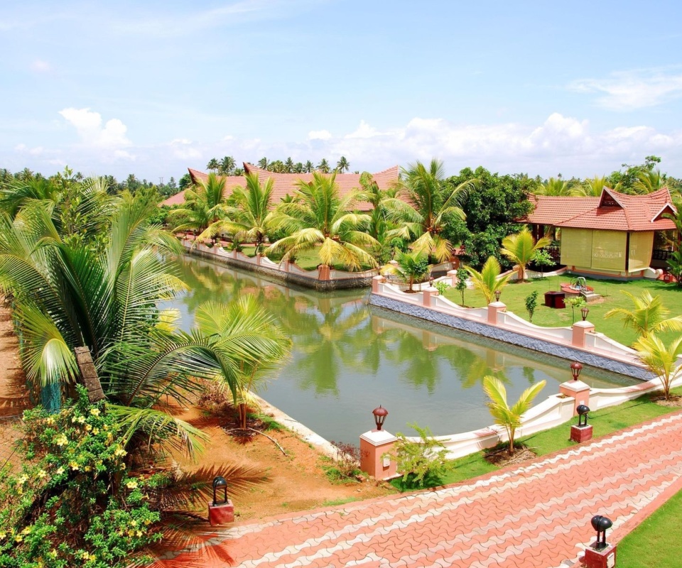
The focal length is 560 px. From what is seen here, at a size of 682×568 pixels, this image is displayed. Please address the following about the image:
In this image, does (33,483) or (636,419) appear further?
(636,419)

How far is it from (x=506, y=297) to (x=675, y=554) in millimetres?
13187

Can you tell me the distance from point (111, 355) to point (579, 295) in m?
14.4

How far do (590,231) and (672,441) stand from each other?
13.6 metres

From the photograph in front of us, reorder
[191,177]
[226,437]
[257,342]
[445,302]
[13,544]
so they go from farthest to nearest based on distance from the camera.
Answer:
[191,177]
[445,302]
[226,437]
[257,342]
[13,544]

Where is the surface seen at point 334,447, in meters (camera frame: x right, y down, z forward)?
(-0.09, 2.28, 7.81)

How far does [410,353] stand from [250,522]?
872cm

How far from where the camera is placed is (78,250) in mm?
5273

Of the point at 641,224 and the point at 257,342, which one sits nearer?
the point at 257,342

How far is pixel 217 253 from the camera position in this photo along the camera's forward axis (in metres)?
32.2

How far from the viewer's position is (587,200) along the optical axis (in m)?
21.2

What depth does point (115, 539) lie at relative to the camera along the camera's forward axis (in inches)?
176

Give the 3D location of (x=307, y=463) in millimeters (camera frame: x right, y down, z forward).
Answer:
(-431, 2352, 7320)

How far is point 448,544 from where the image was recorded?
530 centimetres

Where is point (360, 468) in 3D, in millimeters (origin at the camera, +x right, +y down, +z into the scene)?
(245, 2316, 7016)

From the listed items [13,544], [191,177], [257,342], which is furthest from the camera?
[191,177]

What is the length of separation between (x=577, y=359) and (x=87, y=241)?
10.2 m

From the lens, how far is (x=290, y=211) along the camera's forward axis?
22797mm

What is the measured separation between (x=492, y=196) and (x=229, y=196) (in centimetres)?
1899

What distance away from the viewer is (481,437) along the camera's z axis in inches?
307

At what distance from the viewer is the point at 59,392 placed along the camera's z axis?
20.7ft

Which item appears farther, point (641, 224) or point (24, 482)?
point (641, 224)

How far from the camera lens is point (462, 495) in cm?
635
